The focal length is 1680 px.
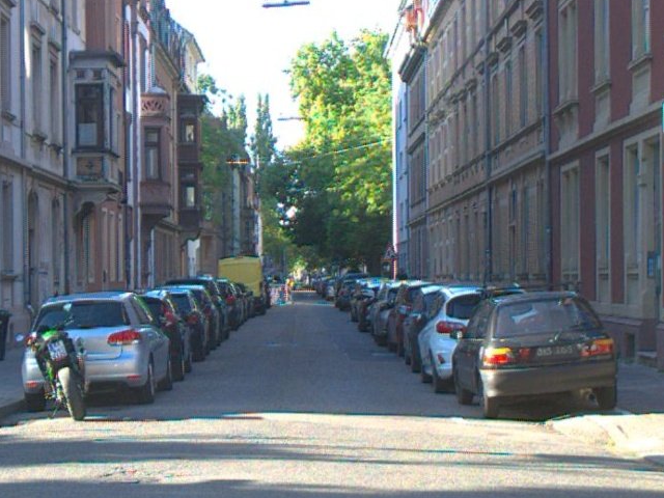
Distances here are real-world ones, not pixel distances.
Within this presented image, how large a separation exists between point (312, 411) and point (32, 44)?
20466mm

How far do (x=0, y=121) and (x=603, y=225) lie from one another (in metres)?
12.4

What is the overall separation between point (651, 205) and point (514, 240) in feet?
59.1

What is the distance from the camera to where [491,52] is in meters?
51.1

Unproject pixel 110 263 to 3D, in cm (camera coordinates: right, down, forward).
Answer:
(-722, 45, 5428)

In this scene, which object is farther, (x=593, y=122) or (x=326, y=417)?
(x=593, y=122)

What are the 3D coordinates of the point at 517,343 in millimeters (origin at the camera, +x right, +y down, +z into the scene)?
(2101, 1039, 19445)

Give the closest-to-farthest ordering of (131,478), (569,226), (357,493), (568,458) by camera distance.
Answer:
(357,493) → (131,478) → (568,458) → (569,226)

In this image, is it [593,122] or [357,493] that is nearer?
[357,493]

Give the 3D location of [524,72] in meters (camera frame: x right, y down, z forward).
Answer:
(4.95, -4.38, 44.30)

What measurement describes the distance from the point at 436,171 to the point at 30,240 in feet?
117

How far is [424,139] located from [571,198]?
39501 mm

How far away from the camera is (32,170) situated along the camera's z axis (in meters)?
37.6

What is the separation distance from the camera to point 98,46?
160ft

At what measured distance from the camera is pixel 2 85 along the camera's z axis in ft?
115

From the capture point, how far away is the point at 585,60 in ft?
114

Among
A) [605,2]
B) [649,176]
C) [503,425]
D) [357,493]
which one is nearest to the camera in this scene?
[357,493]

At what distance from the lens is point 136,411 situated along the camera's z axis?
864 inches

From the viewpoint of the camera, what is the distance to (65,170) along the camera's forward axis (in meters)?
44.6

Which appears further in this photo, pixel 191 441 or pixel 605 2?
pixel 605 2

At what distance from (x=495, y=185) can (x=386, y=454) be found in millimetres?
34385

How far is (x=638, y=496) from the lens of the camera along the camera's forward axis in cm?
1270

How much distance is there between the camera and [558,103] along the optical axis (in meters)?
38.3
